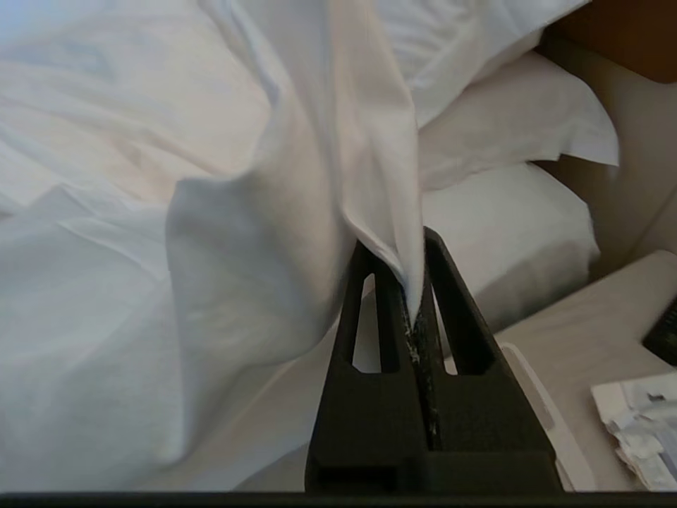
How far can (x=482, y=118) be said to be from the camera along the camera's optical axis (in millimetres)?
576

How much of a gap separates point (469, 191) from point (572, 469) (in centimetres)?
33.1

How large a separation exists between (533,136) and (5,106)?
2.057ft

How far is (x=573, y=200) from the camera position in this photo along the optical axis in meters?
0.657

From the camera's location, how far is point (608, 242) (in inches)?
29.89

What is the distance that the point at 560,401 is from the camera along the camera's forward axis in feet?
1.574

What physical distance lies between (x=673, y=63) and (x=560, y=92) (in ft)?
0.457

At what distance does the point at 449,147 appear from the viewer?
0.555 meters

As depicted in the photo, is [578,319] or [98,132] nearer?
[98,132]

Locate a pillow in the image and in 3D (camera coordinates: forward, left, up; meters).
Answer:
(515,127), at (0.621, -0.248, 0.177)

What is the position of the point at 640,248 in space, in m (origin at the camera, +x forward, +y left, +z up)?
(0.714, -0.498, 0.010)

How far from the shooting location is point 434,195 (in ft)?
1.832

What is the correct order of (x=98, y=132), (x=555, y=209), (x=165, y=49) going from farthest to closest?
(x=555, y=209)
(x=165, y=49)
(x=98, y=132)

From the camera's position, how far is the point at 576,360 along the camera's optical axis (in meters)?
0.524

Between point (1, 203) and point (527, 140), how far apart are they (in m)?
0.616

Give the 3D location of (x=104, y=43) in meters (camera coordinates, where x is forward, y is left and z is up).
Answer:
(0.511, 0.255, 0.230)

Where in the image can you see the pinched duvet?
(310, 212)

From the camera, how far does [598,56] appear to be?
25.05 inches
